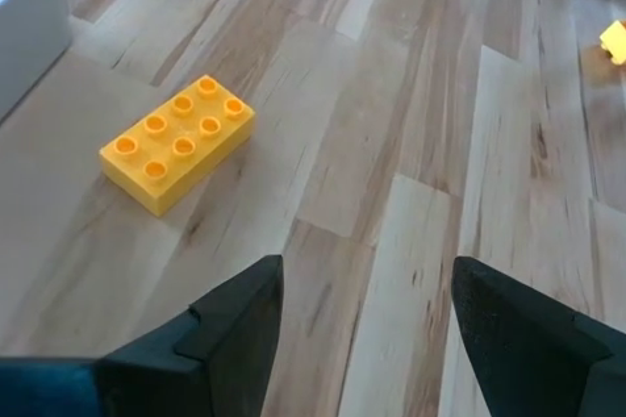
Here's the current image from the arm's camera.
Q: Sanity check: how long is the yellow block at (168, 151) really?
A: 0.06 m
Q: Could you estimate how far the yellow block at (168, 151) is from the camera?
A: 0.18 m
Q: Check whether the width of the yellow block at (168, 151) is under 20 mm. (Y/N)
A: N
